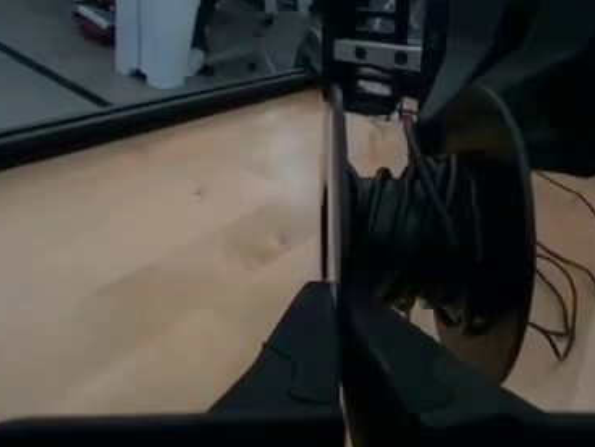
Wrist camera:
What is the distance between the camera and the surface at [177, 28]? 100 inches
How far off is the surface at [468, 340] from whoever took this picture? 5 inches
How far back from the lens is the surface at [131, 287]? 11 inches
